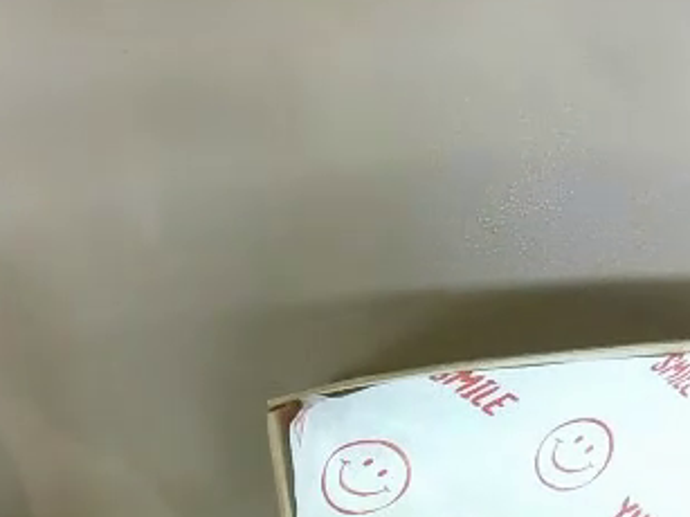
Give me the depth of the surface at (46, 360). (in mm)

159

Let me check the distance from the surface at (167, 50) to the surface at (518, 270). (in mm)

82

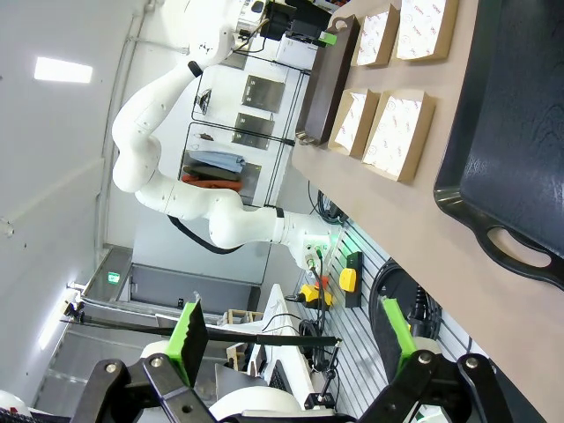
Give me the depth of the surface at (57, 185). (in mm)

2595

Let me check the distance from the surface at (175, 397) to the surface at (119, 52). (in mm)

4274

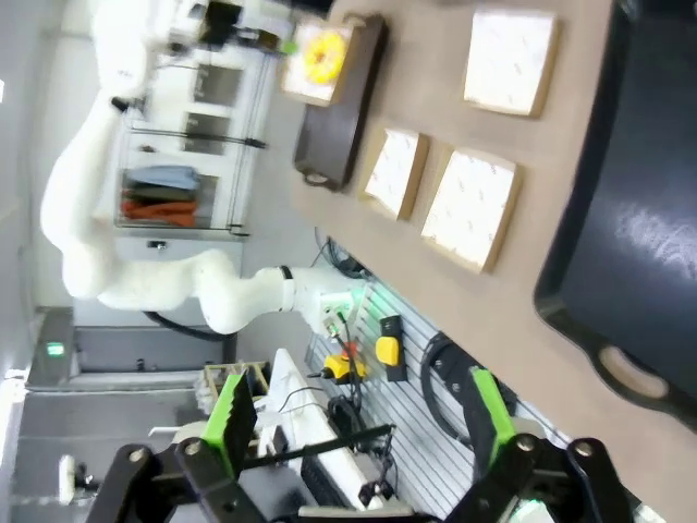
Give me the depth of the surface at (567, 112). (in mm)

380

Let me check the distance from the surface at (567, 112) to the surface at (153, 214). (in mm)

4249

